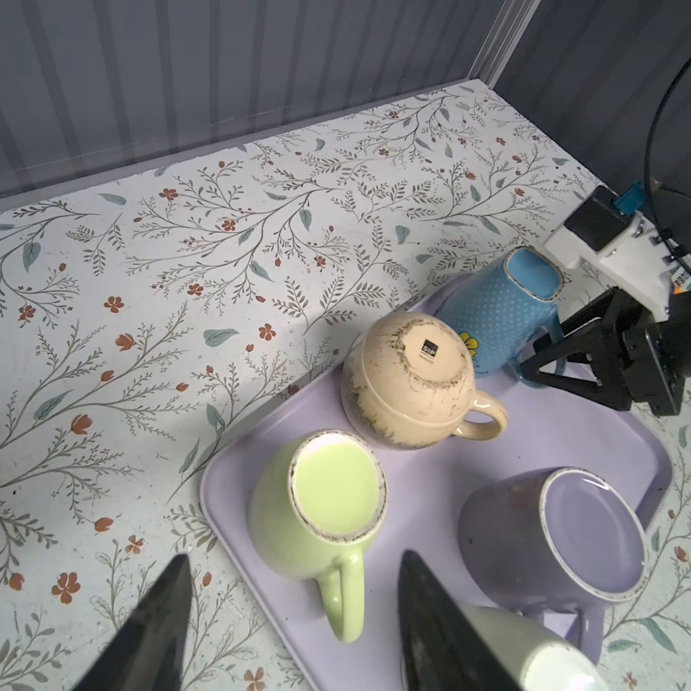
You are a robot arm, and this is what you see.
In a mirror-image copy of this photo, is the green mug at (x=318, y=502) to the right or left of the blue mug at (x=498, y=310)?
right

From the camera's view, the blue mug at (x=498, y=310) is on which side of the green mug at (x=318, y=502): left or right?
right

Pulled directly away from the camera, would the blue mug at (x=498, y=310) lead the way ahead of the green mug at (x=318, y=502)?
yes

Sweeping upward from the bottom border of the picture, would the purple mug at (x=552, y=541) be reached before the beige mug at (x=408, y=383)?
yes

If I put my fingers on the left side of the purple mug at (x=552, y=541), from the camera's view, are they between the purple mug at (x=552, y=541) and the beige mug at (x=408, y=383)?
yes

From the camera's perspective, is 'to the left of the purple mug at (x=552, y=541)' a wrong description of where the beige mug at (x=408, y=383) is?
no

